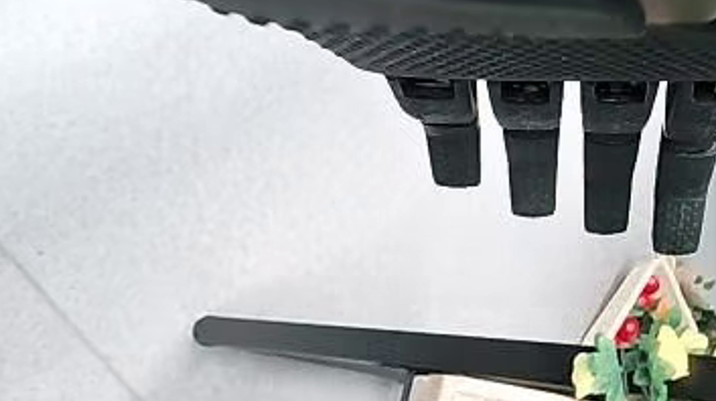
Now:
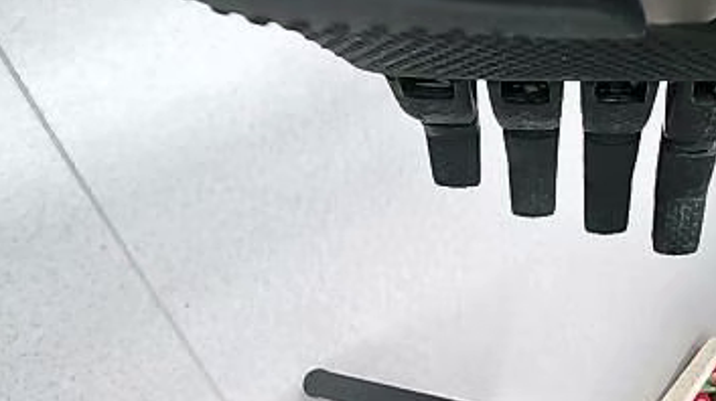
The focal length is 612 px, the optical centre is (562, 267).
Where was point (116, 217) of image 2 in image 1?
out of view
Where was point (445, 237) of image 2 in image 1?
[341, 170]
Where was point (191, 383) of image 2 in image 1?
[58, 338]
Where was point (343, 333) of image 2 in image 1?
[235, 275]
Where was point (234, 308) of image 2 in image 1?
[99, 254]
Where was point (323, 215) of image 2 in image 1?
[194, 148]
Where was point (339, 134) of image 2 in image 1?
[203, 57]
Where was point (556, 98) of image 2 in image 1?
on the gripper
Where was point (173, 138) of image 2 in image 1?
out of view
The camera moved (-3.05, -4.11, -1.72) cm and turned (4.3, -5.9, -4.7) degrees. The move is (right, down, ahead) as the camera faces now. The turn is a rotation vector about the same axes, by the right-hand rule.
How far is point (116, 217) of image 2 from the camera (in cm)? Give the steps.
Same point in image 1: out of view, so can't triangulate
Depth ~ 51.4 cm
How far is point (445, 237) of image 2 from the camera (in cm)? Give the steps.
Same point in image 1: (341, 170)
Lens distortion: small
Corrected for the turn = (341, 170) rotated by (-4.3, 5.9, 4.7) degrees = (418, 204)
Shift in y = 204 - 237 = -33 px
Pixels from centre = 204 - 267 = -63 px
Depth = (focal length * move down - pixels from centre * move ahead) / shift = (612 * (-4.11) - (-63) * (-1.72)) / (-33) = (-2515.32 - 108.36) / (-33) = -2623.68 / (-33) = 79.5 cm
